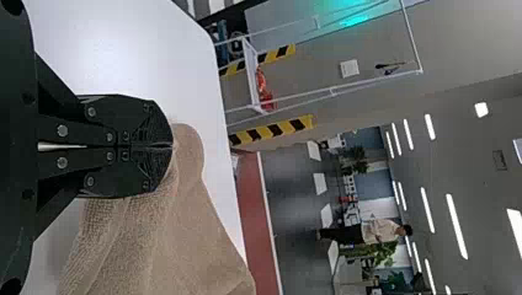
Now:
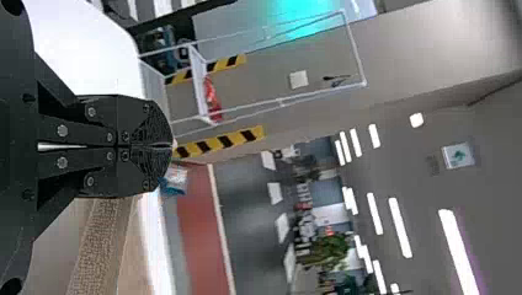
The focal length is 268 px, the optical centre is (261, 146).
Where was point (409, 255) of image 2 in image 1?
[465, 255]
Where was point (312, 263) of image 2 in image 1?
[355, 257]
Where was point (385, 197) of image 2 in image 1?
[443, 193]
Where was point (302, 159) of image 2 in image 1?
[348, 150]
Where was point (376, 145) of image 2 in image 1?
[432, 137]
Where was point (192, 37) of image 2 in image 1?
[244, 30]
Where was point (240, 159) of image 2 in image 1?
[287, 148]
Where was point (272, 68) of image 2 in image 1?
[323, 57]
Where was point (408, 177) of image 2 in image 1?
[468, 172]
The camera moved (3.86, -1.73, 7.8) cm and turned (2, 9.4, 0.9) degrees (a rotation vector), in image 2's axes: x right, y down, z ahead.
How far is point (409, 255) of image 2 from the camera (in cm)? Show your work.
In image 1: (465, 255)
Lens distortion: small
Without the rotation = (465, 255) rotated by (-2, -9.4, -0.9) degrees = (406, 252)
Parallax in x = 406 - 409 = -3 px, too small to triangulate
Estimated depth ≈ 547.4 cm
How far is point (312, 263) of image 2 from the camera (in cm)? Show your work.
In image 1: (355, 257)
Lens distortion: small
Without the rotation = (355, 257) rotated by (-2, -9.4, -0.9) degrees = (311, 262)
Parallax in x = 311 - 312 = -1 px, too small to triangulate
Estimated depth ≈ 799.4 cm
